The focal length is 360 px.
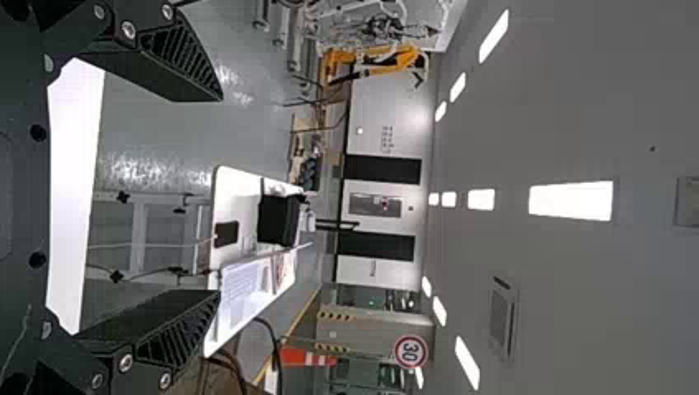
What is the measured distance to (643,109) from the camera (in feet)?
6.90

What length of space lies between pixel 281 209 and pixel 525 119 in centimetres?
328.4

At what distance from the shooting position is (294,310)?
6.01 meters

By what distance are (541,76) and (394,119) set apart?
18.860 feet

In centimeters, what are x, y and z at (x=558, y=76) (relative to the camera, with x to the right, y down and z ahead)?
(184.9, -106.4, 315.2)

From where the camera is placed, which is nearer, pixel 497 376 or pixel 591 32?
pixel 591 32

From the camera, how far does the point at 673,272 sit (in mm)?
1802

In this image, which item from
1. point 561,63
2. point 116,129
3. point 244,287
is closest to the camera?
point 244,287

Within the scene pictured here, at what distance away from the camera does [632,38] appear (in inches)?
88.59

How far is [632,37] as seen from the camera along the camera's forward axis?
2251 millimetres

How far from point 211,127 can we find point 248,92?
0.75 metres

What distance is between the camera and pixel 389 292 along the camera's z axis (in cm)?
932.6

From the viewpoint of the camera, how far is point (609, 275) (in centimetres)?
228.2

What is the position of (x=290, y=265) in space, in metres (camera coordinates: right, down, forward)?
(-0.338, 0.401, 2.036)

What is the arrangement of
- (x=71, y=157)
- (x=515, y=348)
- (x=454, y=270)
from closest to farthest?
(x=71, y=157)
(x=515, y=348)
(x=454, y=270)

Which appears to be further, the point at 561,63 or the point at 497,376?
the point at 497,376

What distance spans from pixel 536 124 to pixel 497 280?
1843 millimetres

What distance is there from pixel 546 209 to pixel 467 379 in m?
3.08

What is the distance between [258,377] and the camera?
13.615 feet

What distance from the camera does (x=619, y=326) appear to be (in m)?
2.16

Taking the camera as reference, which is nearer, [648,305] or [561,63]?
[648,305]

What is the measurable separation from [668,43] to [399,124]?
23.767 feet

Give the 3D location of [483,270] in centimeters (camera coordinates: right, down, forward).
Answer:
(175.5, 99.1, 467.9)
